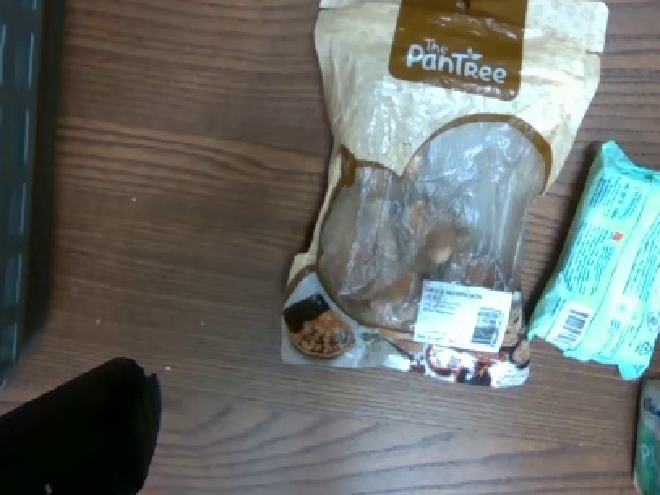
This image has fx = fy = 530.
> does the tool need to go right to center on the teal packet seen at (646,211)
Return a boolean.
True
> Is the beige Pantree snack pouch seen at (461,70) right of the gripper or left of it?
Right
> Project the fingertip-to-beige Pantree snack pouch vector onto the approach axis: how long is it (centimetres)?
About 21.2 centimetres
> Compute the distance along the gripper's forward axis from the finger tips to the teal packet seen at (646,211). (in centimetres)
About 19.0 centimetres
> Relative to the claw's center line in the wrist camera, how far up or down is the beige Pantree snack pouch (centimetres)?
Up by 1.3 centimetres
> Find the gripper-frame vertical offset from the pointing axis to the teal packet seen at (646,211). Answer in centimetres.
Down by 6.0 centimetres
